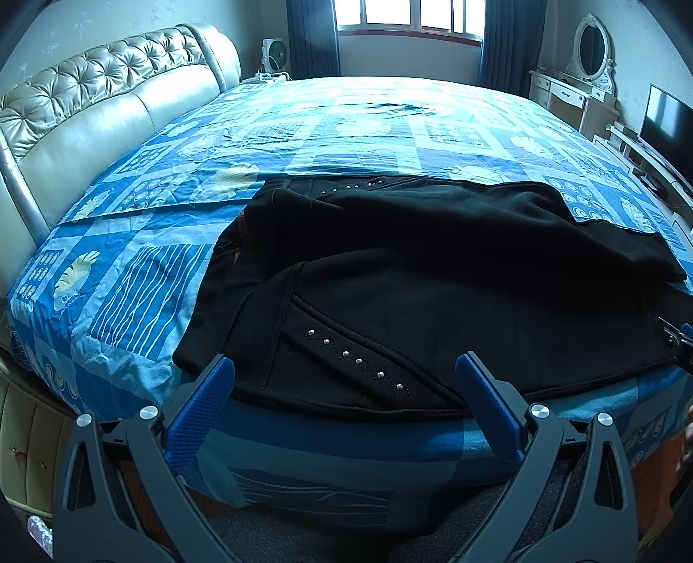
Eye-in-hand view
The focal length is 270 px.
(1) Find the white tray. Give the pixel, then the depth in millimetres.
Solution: There isn't a white tray in this view.
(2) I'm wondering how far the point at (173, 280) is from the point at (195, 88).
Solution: About 1283 mm
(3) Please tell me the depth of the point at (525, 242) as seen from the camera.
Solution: About 234 mm
